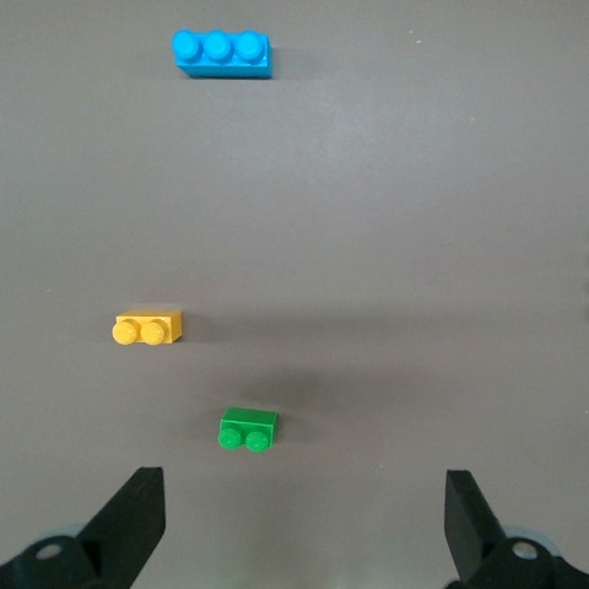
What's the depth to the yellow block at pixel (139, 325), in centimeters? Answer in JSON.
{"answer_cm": 53.1}
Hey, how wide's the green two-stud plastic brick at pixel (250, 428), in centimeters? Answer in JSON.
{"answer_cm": 6.4}
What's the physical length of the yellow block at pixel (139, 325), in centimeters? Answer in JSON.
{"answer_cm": 7.2}
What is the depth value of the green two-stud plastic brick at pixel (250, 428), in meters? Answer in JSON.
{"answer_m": 0.557}
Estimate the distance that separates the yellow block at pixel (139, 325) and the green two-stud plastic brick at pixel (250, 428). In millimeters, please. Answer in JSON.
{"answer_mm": 174}
